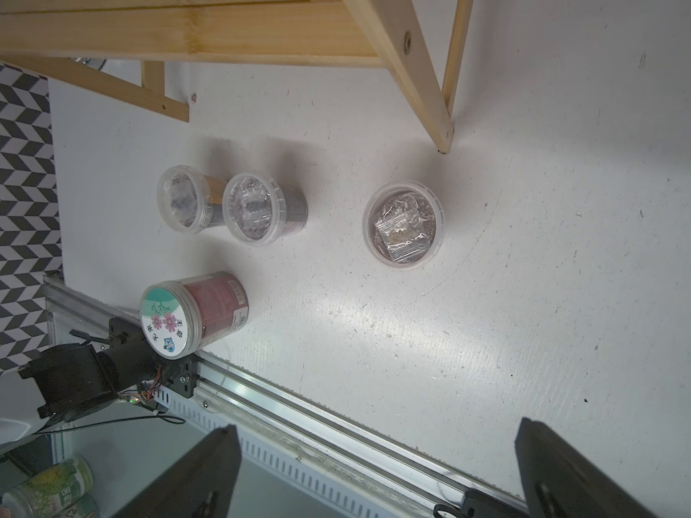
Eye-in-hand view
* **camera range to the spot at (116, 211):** 18.6 inches
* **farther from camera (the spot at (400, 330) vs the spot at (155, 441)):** the spot at (155, 441)
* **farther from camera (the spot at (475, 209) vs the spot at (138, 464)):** the spot at (138, 464)
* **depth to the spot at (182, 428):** 18.4 inches
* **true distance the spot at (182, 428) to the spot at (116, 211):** 13.3 inches
